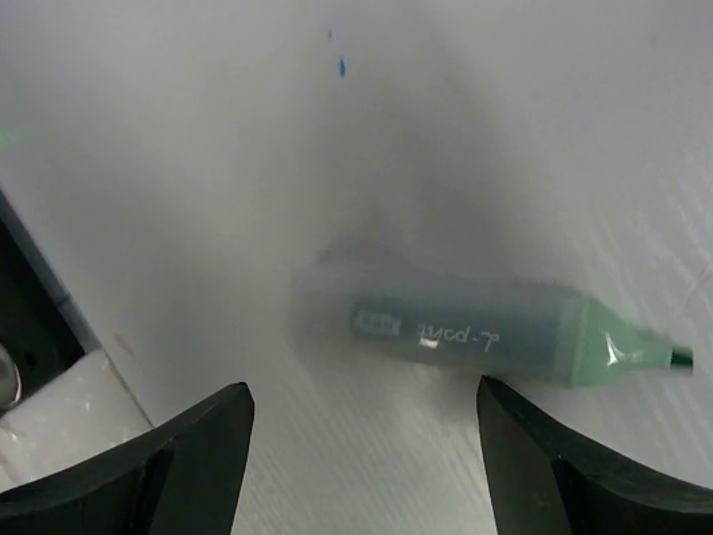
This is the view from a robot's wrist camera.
In the real world, how long is the pale-green marker at pixel (x=549, y=333) (inches)?

3.5 in

Does the pale-green marker at pixel (x=549, y=333) stretch wider than 2 in? (Y/N)

N

Checking: how far is the pale-green marker at pixel (x=549, y=333) from my camera right now (inches)?

5.4 in

